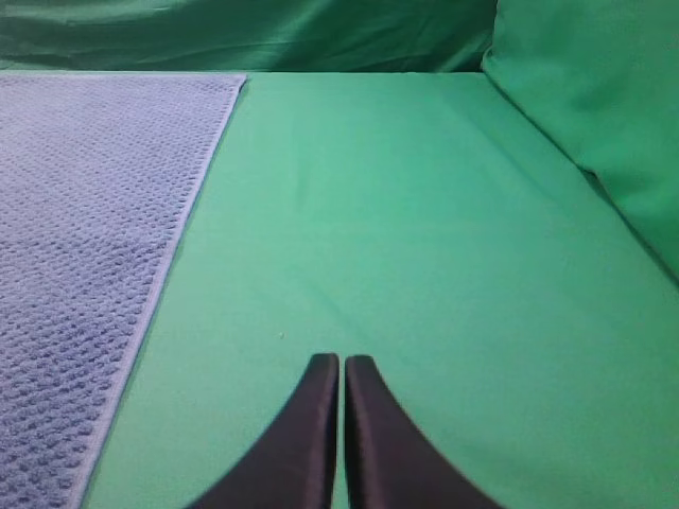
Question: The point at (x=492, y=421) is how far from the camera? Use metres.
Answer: Approximately 0.294 m.

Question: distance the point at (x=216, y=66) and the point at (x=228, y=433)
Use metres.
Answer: Approximately 0.579 m.

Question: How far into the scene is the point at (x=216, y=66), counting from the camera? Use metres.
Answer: Approximately 0.762 m.

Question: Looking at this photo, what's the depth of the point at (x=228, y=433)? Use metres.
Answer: Approximately 0.282 m.

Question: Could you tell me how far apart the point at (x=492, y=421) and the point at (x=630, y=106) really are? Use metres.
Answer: Approximately 0.254 m.

